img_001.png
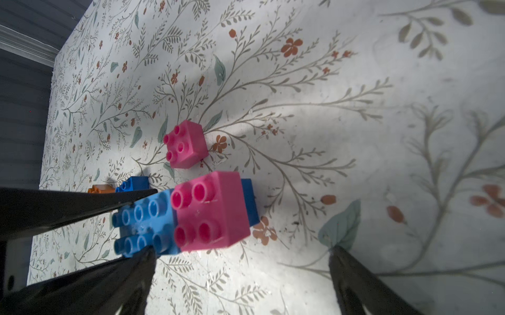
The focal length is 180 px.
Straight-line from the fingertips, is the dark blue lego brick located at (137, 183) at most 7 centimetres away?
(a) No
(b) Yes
(a) No

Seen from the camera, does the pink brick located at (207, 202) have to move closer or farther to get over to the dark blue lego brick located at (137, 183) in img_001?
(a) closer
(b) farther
(b) farther

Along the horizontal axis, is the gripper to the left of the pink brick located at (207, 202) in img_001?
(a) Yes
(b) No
(b) No

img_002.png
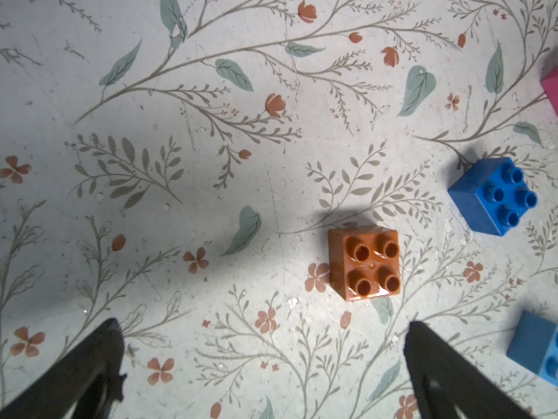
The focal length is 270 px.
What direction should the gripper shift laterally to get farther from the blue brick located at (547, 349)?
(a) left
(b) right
(a) left

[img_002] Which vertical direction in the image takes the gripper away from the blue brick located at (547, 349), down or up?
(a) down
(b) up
(b) up

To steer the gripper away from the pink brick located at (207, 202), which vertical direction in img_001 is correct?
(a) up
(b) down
(b) down

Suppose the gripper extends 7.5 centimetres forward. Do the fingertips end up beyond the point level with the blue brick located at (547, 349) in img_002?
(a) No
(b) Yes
(b) Yes

